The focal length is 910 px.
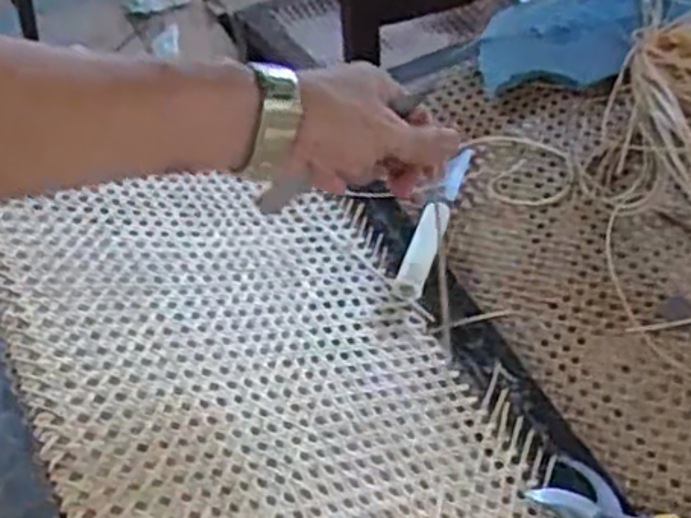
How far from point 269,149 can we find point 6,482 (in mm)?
232

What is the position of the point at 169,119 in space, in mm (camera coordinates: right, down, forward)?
(-87, -69, 463)

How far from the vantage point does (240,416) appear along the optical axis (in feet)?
1.806

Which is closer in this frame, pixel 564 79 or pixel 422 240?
pixel 422 240

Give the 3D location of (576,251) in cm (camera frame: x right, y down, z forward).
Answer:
(18.6, -0.6, 72.8)

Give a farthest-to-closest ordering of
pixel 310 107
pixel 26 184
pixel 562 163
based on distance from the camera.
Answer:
1. pixel 562 163
2. pixel 310 107
3. pixel 26 184

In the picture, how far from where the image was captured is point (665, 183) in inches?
29.50

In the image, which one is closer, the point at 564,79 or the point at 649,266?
the point at 649,266

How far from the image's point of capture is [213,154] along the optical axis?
48.5 cm

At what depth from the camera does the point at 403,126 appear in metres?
0.560

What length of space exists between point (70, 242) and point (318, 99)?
0.706 feet

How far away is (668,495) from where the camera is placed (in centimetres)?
57.7

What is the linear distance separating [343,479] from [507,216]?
0.308 m

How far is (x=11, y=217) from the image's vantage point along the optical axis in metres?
0.621

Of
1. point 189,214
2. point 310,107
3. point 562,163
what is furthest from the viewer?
point 562,163

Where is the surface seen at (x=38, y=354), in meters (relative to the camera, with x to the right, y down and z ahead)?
(-0.178, 0.056, 0.532)

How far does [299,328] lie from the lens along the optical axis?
640mm

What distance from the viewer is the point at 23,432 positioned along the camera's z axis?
0.493 meters

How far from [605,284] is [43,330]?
16.34 inches

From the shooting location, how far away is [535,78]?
2.818 ft

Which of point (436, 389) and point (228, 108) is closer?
point (228, 108)

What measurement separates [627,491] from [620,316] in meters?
0.150

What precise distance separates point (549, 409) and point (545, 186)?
223 mm
